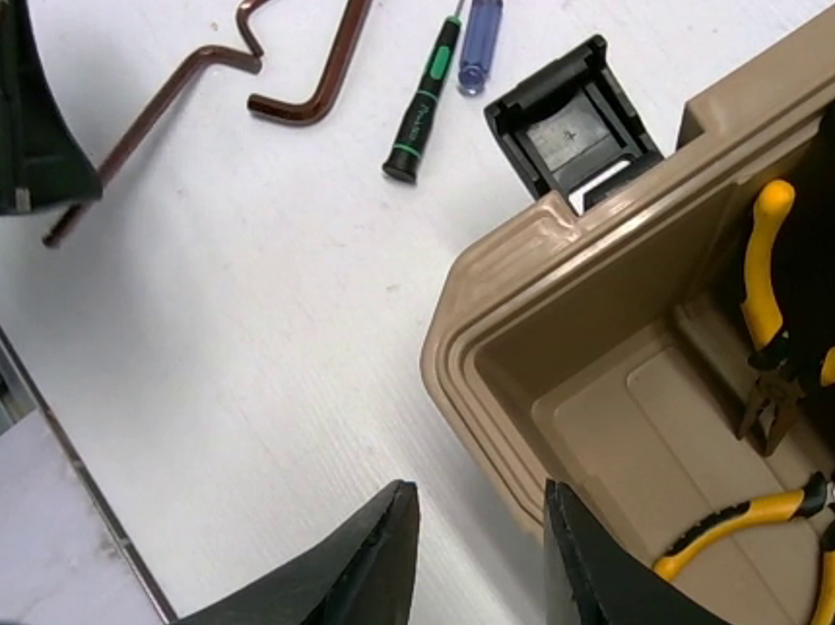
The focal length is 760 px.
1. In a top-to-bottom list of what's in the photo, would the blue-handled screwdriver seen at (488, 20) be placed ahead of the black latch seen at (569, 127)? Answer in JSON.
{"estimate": "yes"}
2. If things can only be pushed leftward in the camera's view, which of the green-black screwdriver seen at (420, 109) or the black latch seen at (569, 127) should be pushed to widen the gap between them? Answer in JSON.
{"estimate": "the green-black screwdriver"}
